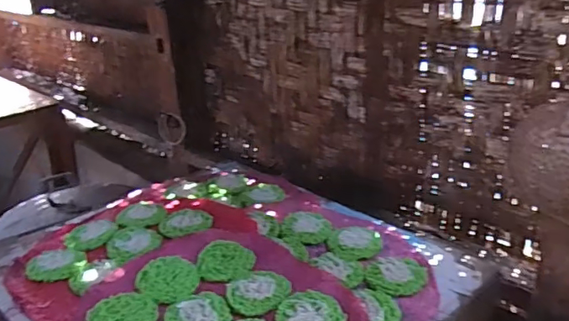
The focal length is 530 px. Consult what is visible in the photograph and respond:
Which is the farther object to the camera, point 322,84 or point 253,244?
point 322,84

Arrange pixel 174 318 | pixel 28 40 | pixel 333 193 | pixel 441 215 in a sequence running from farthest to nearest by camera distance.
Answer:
pixel 28 40, pixel 333 193, pixel 441 215, pixel 174 318

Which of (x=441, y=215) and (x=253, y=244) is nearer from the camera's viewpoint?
(x=253, y=244)

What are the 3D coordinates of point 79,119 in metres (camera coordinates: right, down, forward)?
(-0.797, -0.158, 2.044)

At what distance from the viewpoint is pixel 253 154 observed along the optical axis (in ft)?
4.66

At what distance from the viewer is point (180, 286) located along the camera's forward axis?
693 mm

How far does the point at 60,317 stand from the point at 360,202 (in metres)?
0.68

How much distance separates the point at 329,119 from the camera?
3.745ft

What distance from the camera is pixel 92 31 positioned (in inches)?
66.67

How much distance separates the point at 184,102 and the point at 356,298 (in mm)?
881

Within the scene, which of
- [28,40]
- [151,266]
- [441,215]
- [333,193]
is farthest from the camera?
[28,40]

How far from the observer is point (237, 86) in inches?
51.91

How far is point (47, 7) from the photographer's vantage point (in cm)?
186.4

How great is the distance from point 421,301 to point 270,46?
0.70 meters

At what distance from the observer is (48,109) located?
1.74 meters

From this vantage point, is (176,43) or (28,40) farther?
(28,40)

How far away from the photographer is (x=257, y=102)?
1289 millimetres

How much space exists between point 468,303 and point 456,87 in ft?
1.26

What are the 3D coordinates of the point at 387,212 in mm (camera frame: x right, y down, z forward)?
(220, 110, 1126)

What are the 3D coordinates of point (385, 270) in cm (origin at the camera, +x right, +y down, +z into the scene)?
(13.9, 15.1, 72.4)

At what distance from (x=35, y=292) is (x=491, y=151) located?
73.7cm

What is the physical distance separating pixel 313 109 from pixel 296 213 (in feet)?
1.19

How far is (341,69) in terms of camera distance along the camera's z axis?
106.5cm
